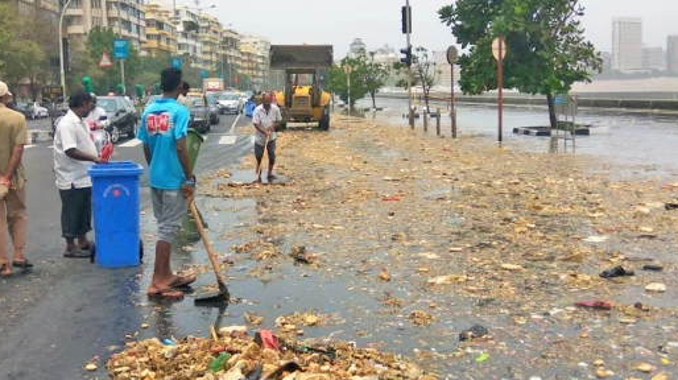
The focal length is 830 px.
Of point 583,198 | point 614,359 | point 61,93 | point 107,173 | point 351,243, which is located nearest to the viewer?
point 614,359

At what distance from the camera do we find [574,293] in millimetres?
7127

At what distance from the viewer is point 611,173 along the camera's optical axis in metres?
16.1

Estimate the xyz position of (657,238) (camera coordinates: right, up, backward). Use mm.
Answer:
(3538, -540, -9528)

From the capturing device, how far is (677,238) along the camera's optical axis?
9486 millimetres

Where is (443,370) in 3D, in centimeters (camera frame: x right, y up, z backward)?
(66, -113, -527)

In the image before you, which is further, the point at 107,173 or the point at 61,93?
the point at 61,93

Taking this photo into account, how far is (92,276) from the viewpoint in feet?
26.1

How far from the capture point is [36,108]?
6041 cm

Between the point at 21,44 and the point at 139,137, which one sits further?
the point at 21,44

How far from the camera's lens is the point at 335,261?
8587mm

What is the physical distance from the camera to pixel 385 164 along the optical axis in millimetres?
18615

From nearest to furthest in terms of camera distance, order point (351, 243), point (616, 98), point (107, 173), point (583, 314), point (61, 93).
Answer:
1. point (583, 314)
2. point (107, 173)
3. point (351, 243)
4. point (61, 93)
5. point (616, 98)

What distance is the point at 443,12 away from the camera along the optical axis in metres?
32.7

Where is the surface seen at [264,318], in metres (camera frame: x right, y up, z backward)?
(-0.58, -1.01, -6.48)

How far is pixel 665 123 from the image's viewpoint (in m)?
33.7

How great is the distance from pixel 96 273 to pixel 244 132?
2586 centimetres

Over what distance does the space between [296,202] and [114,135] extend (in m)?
14.6

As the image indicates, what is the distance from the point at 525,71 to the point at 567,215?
18.1 metres

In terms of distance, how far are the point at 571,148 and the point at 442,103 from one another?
183ft

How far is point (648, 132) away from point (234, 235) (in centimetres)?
2172

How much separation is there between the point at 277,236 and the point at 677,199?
6.04 metres

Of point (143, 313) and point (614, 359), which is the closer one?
point (614, 359)
